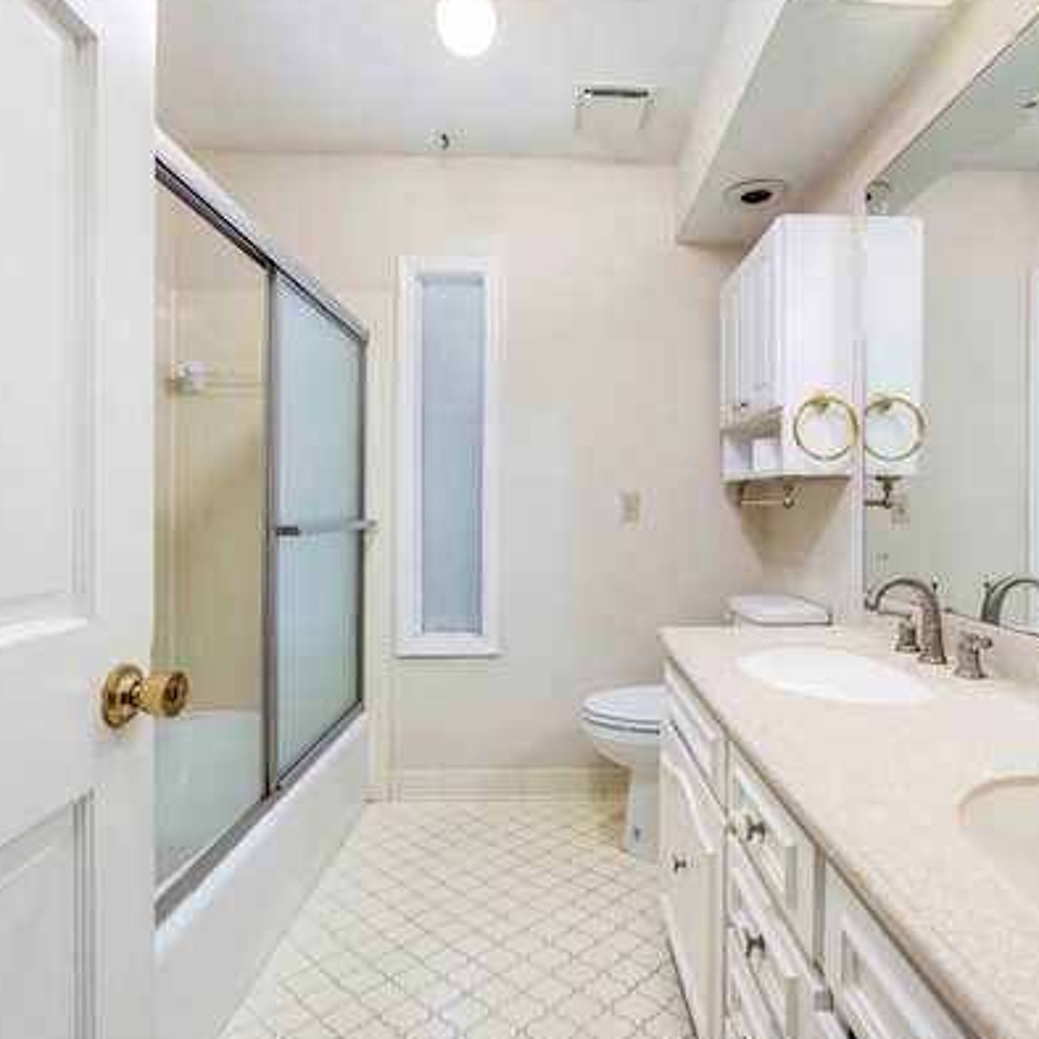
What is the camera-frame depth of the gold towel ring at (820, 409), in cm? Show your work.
Edges: (825, 392), (825, 463)
Real span across the line of sight ≈ 19.0 cm
Span in pixels = 463 - 392 = 71 px
Focal length ≈ 650 px
Depth = focal length * real span / span in pixels = 650 * 19.0 / 71 = 173.9 cm
